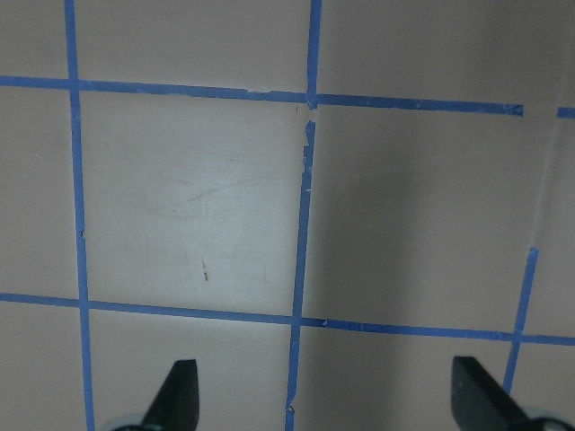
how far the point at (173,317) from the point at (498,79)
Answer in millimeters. 416
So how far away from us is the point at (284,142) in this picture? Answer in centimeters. 41.9
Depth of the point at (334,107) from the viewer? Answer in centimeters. 40.9
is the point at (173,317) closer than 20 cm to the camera No
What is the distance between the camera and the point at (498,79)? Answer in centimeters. 39.6
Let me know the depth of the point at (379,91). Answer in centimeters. 40.4
